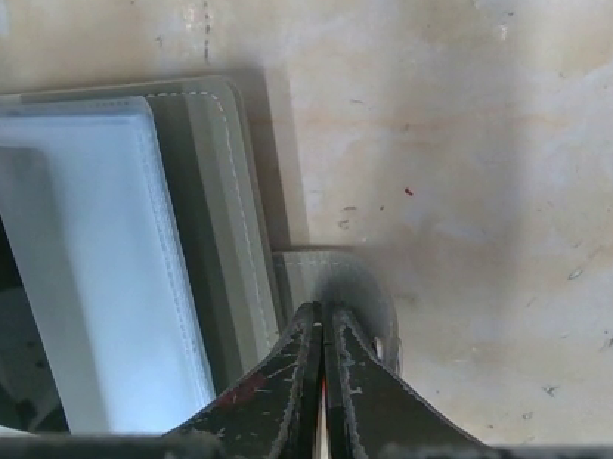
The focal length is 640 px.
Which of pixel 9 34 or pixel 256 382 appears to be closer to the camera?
pixel 256 382

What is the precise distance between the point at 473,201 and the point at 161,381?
3.44 inches

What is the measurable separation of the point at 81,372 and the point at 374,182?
0.092 metres

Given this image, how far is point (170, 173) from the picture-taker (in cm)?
14.0

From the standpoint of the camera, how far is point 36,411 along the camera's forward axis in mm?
182

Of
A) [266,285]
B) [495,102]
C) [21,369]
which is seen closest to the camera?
[495,102]

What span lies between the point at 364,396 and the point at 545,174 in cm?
6.2

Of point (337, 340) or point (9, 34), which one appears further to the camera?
point (9, 34)

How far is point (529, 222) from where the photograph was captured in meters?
0.128

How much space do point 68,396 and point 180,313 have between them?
4.9 cm

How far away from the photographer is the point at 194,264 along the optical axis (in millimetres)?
146

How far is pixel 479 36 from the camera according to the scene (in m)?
0.119

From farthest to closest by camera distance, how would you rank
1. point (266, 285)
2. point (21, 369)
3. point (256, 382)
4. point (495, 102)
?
point (21, 369) → point (266, 285) → point (495, 102) → point (256, 382)

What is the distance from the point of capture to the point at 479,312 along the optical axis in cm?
13.9

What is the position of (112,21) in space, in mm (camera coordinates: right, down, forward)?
(-43, -47, 146)

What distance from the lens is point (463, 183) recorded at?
130mm

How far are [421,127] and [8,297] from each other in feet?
0.375

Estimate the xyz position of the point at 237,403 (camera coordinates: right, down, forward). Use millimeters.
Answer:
(-9, 24, 88)

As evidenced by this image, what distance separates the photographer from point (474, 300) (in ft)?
0.453

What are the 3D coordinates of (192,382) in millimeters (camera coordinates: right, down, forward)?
(-27, 37, 156)

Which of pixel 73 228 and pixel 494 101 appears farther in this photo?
pixel 73 228

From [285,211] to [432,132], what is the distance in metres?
0.039

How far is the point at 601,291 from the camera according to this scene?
0.127 meters
